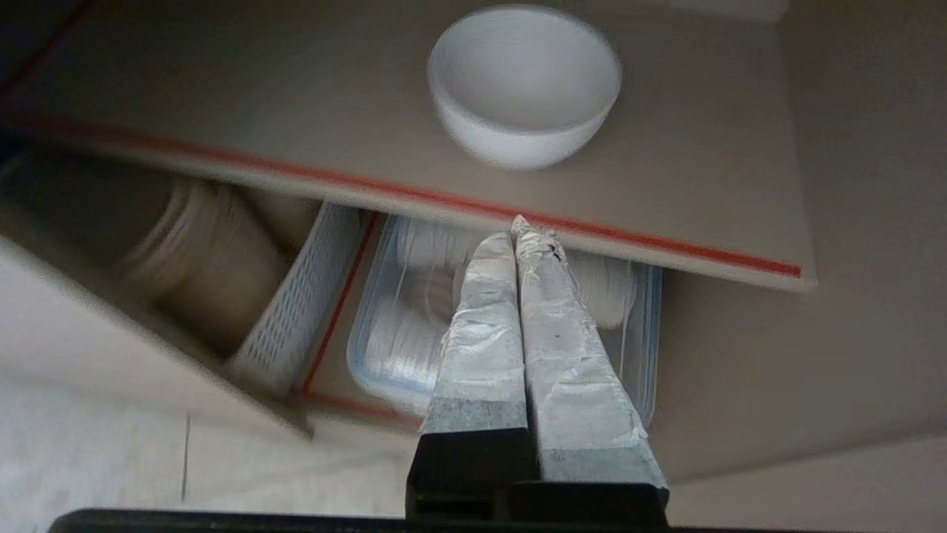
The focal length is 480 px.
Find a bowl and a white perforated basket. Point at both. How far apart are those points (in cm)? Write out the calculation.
Bowl: pixel (524, 67), depth ~ 35.5 cm
White perforated basket: pixel (274, 352), depth ~ 55.5 cm
Offset across the image ~ 36.6 cm
Depth offset = 55.5 - 35.5 = 20.0 cm
Total distance = sqrt(offset across the image**2 + depth offset**2) = sqrt(36.6**2 + 20.0**2) = 41.7 cm
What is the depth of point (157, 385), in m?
0.47
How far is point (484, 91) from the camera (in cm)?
34.2
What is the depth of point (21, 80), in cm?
35.1
